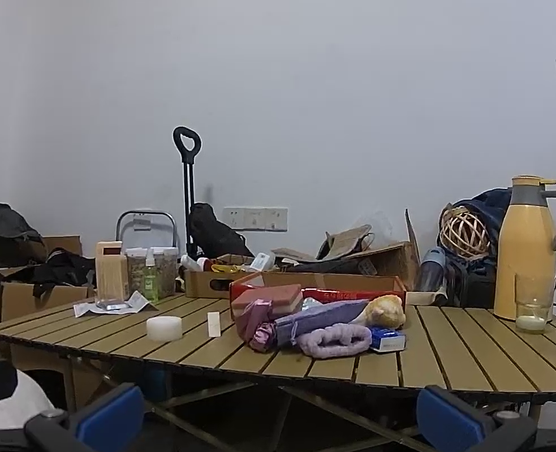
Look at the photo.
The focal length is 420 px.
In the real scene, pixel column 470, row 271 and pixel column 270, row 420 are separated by 3.0 ft, point to point.
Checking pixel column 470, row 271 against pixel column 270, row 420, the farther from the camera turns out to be pixel column 470, row 271.
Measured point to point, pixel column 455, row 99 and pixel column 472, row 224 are 1.7 ft apart.
